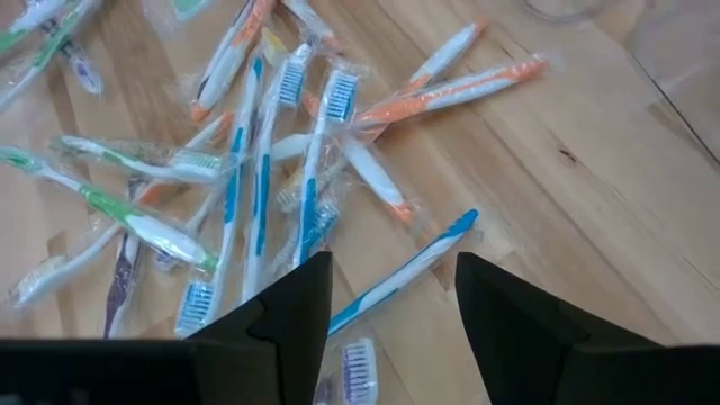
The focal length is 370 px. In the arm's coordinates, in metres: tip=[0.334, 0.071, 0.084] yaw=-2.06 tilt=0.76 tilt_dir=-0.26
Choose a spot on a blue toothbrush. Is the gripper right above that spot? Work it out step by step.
Blue toothbrush: pixel (401, 273)
Spot straight below the gripper: (417, 302)
Gap right in the image ~ -0.007 m
Gap up in the image ~ 0.013 m
Image right, in the arm's axes = (cos(yaw), sin(yaw)) = (cos(-2.06), sin(-2.06)) = (-0.470, -0.883)
Image up, in the arm's axes = (-sin(yaw), cos(yaw)) = (0.883, -0.470)
Move = gap right * image right + gap up * image up = -0.007 * (-0.470, -0.883) + 0.013 * (0.883, -0.470) = (0.015, 0.000) m
New position = tip + move = (0.334, 0.071) + (0.015, 0.000) = (0.349, 0.071) m
Distance to move = sqrt(0.015**2 + 0.000**2) = 0.015 m
Lined up (within 0.02 m)? 0.015 < 0.02, so yes
